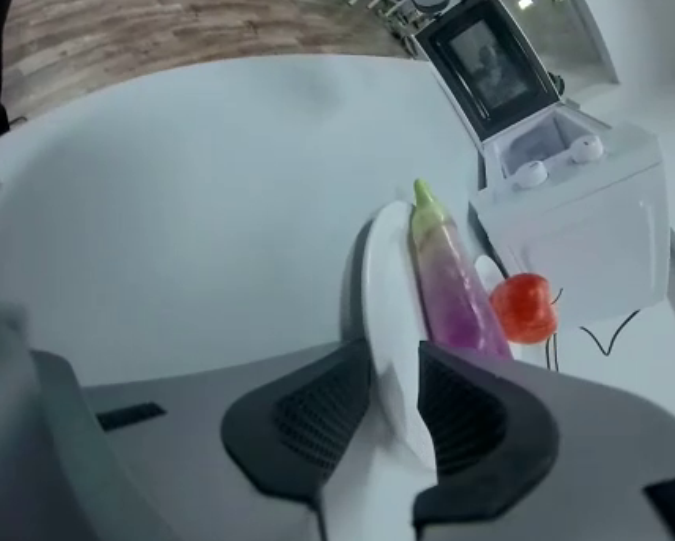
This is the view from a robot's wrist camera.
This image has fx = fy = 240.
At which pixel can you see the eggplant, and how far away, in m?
(448, 289), 0.132 m
